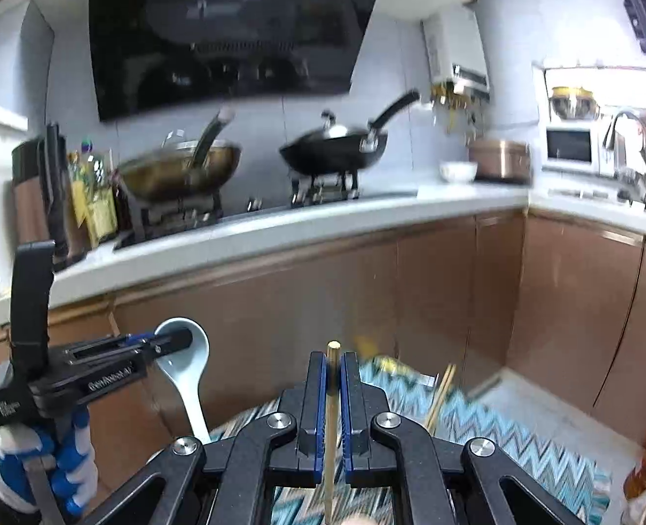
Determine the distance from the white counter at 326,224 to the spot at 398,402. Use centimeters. 36.4
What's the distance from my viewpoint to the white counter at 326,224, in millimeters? 548
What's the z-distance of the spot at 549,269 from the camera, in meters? 0.824
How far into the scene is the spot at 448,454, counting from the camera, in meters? 0.062
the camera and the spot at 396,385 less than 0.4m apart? No.
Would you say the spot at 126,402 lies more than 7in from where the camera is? Yes.
